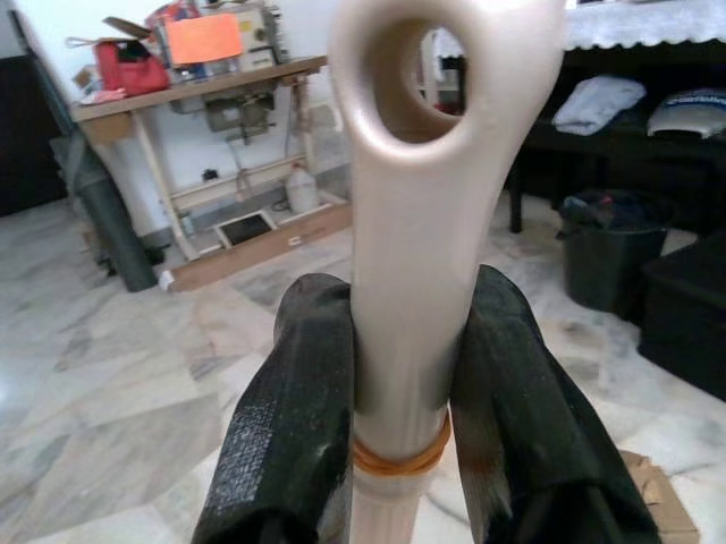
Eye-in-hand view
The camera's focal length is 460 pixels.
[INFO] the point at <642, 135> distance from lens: 1215 millimetres
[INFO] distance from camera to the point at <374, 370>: 81 millimetres
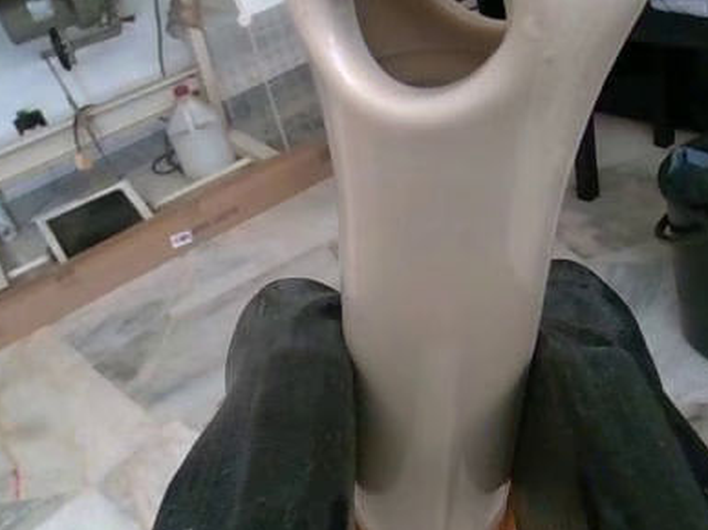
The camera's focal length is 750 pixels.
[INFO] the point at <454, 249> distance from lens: 67 millimetres
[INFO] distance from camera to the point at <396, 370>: 77 millimetres
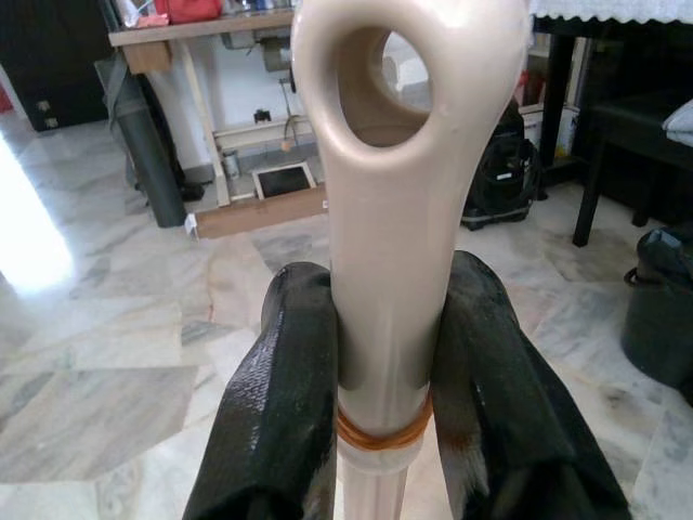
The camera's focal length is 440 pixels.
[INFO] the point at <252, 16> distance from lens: 1516 millimetres
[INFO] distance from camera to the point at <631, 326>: 1006 millimetres
